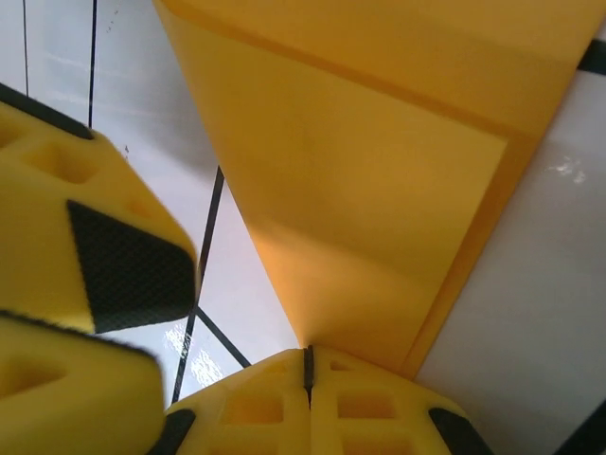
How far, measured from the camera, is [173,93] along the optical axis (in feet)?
0.397

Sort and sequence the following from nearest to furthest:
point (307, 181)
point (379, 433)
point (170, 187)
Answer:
point (379, 433) → point (307, 181) → point (170, 187)

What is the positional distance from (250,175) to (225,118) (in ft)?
0.058

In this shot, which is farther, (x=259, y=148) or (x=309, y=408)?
(x=259, y=148)

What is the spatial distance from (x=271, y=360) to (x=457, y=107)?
0.062m

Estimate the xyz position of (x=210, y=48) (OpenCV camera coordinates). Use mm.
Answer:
(-24, -47, 97)

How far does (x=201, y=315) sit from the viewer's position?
13.0 centimetres

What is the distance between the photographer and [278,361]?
8.2 centimetres

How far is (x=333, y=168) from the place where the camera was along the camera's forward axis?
0.248 feet

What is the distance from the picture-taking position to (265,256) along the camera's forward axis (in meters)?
0.097

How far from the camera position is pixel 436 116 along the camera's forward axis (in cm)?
6.3

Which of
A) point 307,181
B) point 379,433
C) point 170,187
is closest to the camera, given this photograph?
point 379,433

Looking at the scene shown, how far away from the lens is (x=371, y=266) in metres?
0.075

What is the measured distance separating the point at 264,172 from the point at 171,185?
0.179 feet

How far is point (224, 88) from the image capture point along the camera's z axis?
0.313ft

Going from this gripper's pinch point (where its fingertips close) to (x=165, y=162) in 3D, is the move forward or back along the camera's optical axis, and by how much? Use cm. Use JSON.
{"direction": "forward", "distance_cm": 3.8}

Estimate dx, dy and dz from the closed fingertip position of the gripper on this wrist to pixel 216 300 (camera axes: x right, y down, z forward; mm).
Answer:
(-30, -12, 29)

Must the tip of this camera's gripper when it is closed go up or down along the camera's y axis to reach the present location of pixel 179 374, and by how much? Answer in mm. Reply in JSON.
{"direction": "down", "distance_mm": 22}

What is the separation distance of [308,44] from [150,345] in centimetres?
13.9

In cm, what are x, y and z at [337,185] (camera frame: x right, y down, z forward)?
(0.7, -0.9, 7.6)

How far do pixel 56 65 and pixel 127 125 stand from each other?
0.273 feet

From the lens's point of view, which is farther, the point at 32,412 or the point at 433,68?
the point at 433,68

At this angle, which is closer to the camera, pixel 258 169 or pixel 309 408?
pixel 309 408

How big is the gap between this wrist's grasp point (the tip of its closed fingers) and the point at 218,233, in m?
0.050

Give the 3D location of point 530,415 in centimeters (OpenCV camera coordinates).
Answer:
(3.9, 3.1, 6.3)

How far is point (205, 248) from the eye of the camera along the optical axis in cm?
12.2
